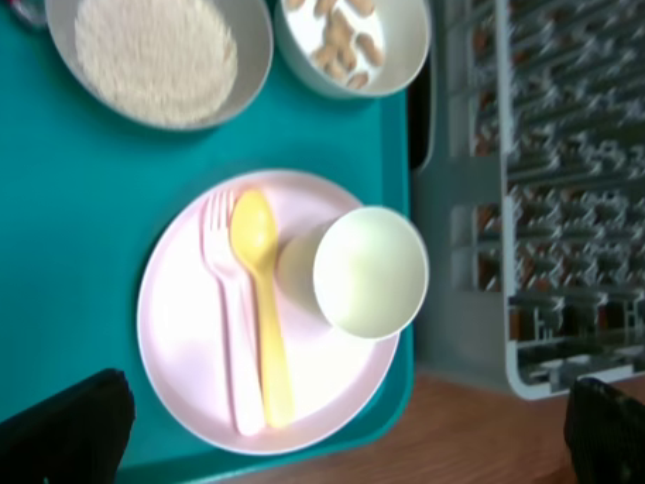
Advance the TCP 100 mm along its approach direction: would it remain short of the teal tray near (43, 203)?
Yes
side-to-side offset of the teal tray from fingertips
Left: 176 mm
Along the approach vector, what's the offset from the TCP to the yellow utensil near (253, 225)?
208 mm
